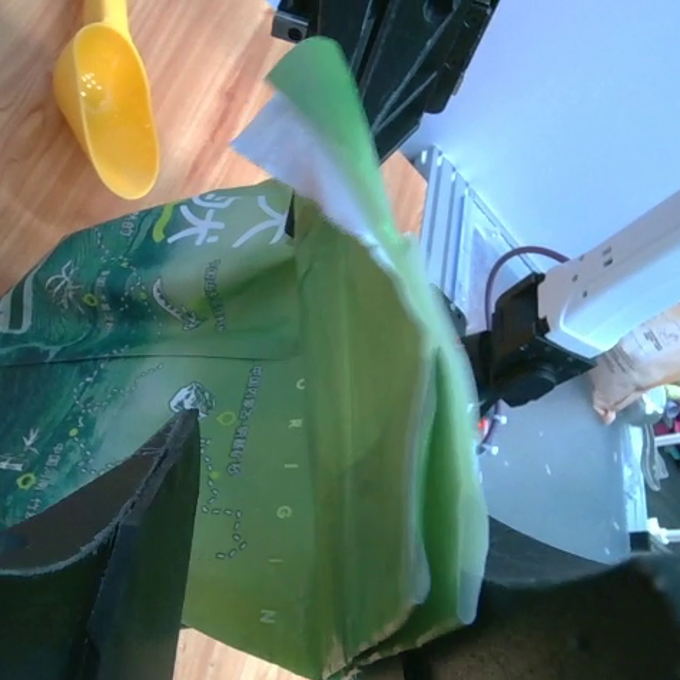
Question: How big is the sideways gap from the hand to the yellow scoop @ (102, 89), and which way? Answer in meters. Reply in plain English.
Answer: Lining my fingers up with the yellow scoop @ (102, 89) takes a sideways move of 0.106 m to the left.

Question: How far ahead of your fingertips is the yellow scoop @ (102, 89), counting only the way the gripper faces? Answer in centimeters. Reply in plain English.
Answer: The yellow scoop @ (102, 89) lies ahead of the gripper tips, along the gripper axis, by 29.1 cm.

